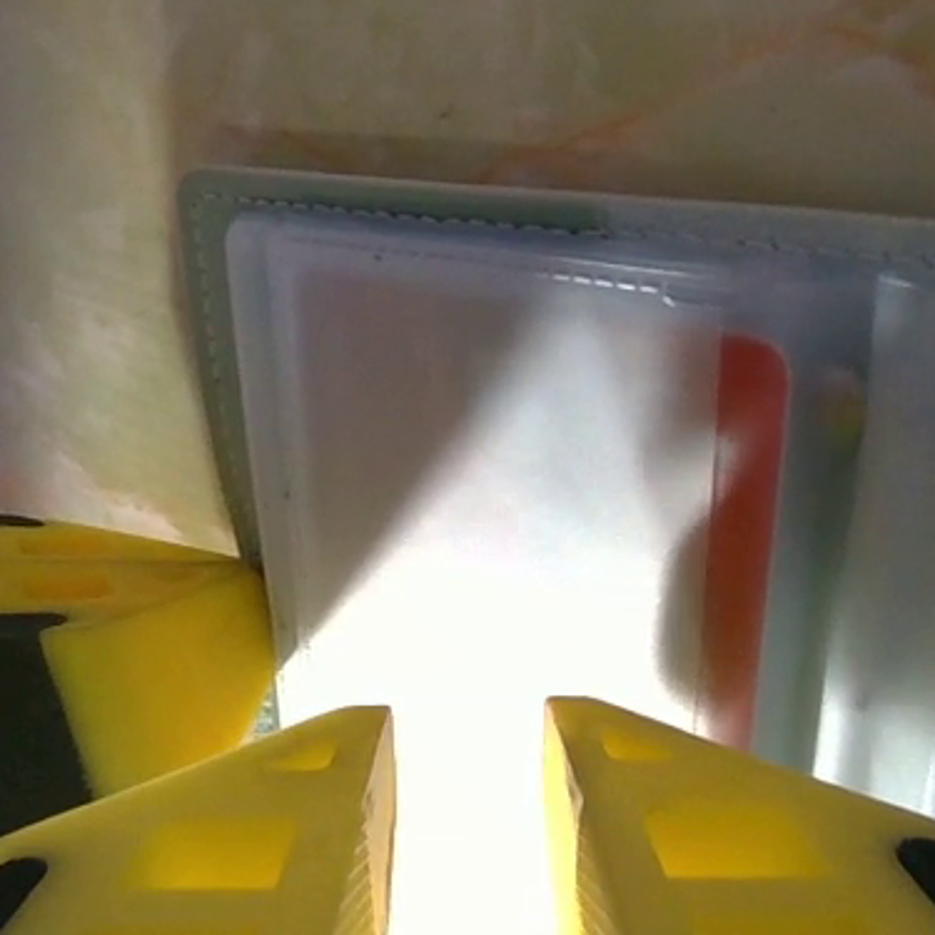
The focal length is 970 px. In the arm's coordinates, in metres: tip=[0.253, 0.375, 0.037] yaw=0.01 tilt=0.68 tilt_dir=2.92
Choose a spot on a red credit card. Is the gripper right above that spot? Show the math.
Red credit card: pixel (746, 517)
Going straight down, the gripper lands at: (548, 679)
Offset right in the picture: about 0.019 m
Offset up in the picture: about 0.024 m
Picture right, in the arm's axes = (cos(yaw), sin(yaw)) = (cos(0.01), sin(0.01)) = (1.000, 0.010)
Picture up, in the arm's axes = (-sin(yaw), cos(yaw)) = (-0.010, 1.000)
Move = offset right * picture right + offset up * picture up = 0.019 * (1.000, 0.010) + 0.024 * (-0.010, 1.000) = (0.019, 0.024) m
New position = tip + move = (0.253, 0.375) + (0.019, 0.024) = (0.272, 0.399) m
Length of the move = sqrt(0.019^2 + 0.024^2) = 0.031 m
Lined up (within 0.02 m)? 0.031 >= 0.02, so no
